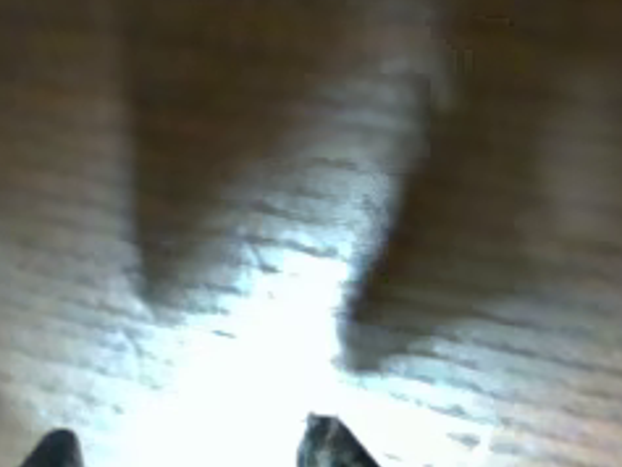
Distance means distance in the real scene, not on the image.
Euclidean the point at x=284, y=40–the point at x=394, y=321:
1.4 in
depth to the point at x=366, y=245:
3.8 in
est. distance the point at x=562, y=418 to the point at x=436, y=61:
1.8 in
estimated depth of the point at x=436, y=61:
3.3 in
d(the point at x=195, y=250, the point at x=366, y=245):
0.8 in
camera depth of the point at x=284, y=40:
3.3 in
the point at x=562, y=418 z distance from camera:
4.1 in
